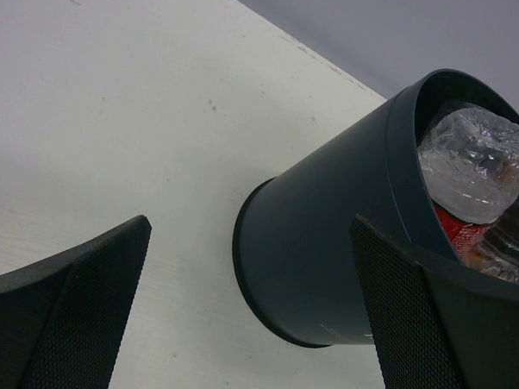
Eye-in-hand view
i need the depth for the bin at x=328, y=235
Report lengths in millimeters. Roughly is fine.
271 millimeters
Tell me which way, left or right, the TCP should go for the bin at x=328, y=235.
right
